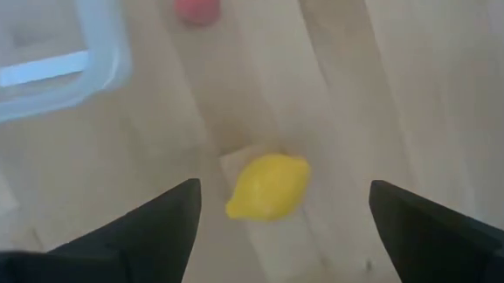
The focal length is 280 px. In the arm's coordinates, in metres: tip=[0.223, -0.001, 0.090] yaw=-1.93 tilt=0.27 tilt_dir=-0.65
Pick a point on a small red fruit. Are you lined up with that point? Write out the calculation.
Small red fruit: at (196, 6)
Spot straight below the gripper: (271, 165)
Error right in the image ≈ -0.047 m
Error up in the image ≈ 0.103 m
Image right, in the arm's axes = (cos(yaw), sin(yaw)) = (cos(-1.93), sin(-1.93)) = (-0.352, -0.936)
Image up, in the arm's axes = (-sin(yaw), cos(yaw)) = (0.936, -0.352)
Move = error right × image right + error up × image up = -0.047 × (-0.352, -0.936) + 0.103 × (0.936, -0.352) = (0.113, 0.008) m
Target = tip + move = (0.223, -0.001) + (0.113, 0.008) = (0.336, 0.007) m
Length of the move = √(0.113² + 0.008²) = 0.113 m
Lined up (within 0.02 m)? 0.113 ≥ 0.02, so no
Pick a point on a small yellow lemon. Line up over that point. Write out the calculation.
Small yellow lemon: at (269, 185)
Spot straight below the gripper: (271, 165)
Error right in the image ≈ -0.002 m
Error up in the image ≈ -0.011 m
Image right, in the arm's axes = (cos(yaw), sin(yaw)) = (cos(-1.93), sin(-1.93)) = (-0.352, -0.936)
Image up, in the arm's axes = (-sin(yaw), cos(yaw)) = (0.936, -0.352)
Move = error right × image right + error up × image up = -0.002 × (-0.352, -0.936) + (-0.011) × (0.936, -0.352) = (-0.010, 0.006) m
Target = tip + move = (0.223, -0.001) + (-0.010, 0.006) = (0.213, 0.005) m
Length of the move = √((-0.010)² + 0.006²) = 0.012 m
Lined up before moving (within 0.02 m)? 0.012 < 0.02, so yes
